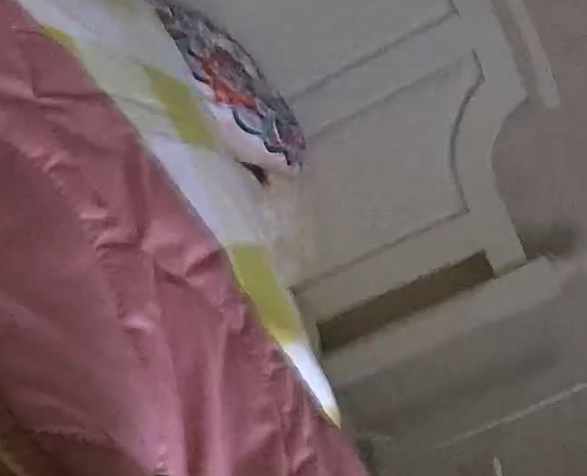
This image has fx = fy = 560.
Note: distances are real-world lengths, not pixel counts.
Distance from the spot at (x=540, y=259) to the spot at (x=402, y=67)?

They're about 426 mm apart.

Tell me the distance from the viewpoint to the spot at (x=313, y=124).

1085 mm.

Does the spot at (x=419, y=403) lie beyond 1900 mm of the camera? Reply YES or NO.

NO

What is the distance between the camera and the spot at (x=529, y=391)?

About 1005 mm.

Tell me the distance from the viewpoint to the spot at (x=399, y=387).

It's 1072 mm away.

